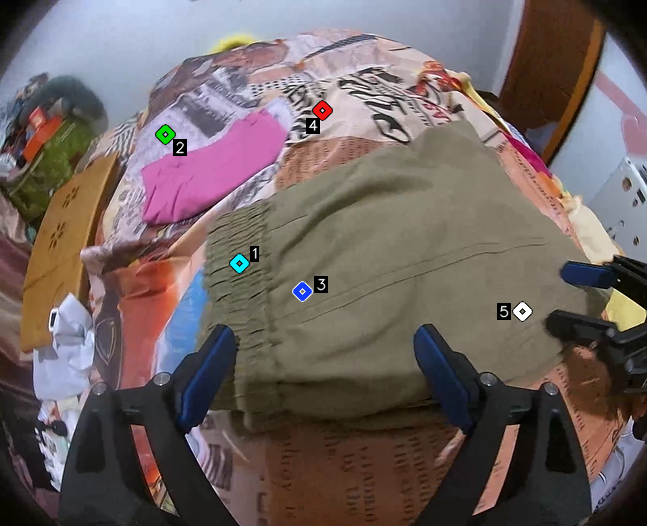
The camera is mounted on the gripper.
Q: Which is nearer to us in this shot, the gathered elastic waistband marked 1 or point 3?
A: point 3
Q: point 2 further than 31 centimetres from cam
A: Yes
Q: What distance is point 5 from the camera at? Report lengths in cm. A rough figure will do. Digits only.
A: 11
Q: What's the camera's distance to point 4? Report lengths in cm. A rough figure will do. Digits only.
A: 32
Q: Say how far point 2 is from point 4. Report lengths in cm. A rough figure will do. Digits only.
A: 34
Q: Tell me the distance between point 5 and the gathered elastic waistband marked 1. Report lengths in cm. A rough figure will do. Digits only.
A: 18
